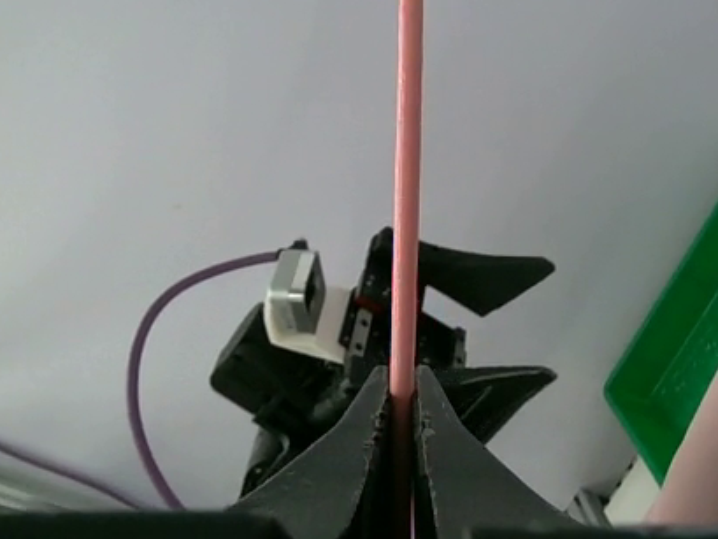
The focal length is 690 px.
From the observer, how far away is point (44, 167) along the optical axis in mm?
806

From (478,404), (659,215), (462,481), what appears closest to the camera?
(462,481)

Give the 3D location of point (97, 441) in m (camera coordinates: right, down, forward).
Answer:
(-0.337, 0.223, 0.917)

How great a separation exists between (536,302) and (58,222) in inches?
22.80

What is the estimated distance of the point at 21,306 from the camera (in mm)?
860

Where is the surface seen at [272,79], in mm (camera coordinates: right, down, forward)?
(-93, -209, 773)

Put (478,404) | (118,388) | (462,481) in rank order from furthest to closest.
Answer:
1. (118,388)
2. (478,404)
3. (462,481)

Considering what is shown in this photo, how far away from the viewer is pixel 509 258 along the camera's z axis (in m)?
0.460

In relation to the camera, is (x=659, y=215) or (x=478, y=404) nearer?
(x=478, y=404)

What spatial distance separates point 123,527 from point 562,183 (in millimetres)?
821

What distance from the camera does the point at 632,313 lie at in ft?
2.815

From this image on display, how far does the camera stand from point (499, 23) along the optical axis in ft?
2.464

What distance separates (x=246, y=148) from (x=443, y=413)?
71.8 centimetres

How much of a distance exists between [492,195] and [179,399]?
1.538 ft

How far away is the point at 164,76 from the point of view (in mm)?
774

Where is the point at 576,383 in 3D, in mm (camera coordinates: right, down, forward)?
(289, 151, 889)

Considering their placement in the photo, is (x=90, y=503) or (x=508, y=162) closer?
(x=508, y=162)

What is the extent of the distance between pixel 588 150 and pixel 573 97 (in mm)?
65

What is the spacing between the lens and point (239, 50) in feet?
2.506

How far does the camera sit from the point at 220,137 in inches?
31.23

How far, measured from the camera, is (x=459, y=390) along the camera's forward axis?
1.316ft

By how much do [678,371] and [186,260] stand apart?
617 millimetres
